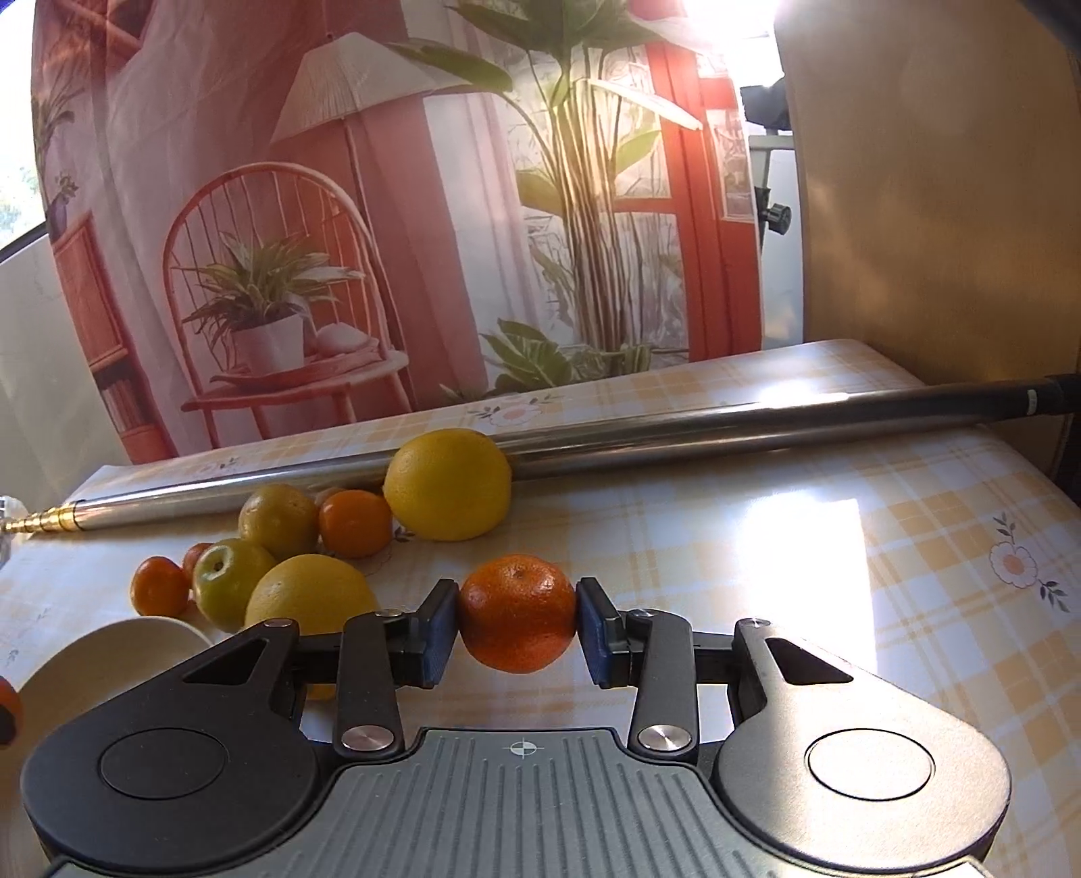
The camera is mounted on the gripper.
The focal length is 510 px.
Seen by the camera, which item is not farther right, the green fruit near (x=230, y=568) or the lemon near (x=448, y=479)?
=> the green fruit
To guide a person at the camera from the lemon to the green fruit near (x=230, y=568), do I say go right or left?
=> left
Suppose the white plate near (x=118, y=656) moved straight down the image without any sideways drift. Would it end up in the right half of the frame?
=> no
